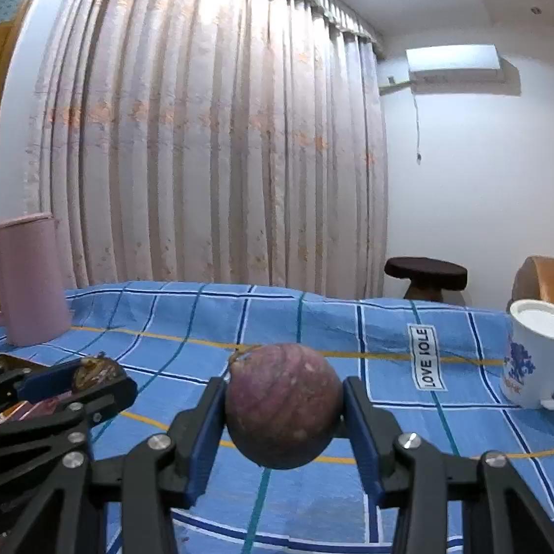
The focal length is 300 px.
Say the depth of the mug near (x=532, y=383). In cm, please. About 22.4 centimetres.
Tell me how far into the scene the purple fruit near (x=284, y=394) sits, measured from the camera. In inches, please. About 3.8 inches.
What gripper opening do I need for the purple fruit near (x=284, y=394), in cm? About 4.2 centimetres.
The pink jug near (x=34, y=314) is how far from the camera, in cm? About 37.6 centimetres.
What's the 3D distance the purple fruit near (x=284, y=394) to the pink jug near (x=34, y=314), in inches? About 19.8 inches.
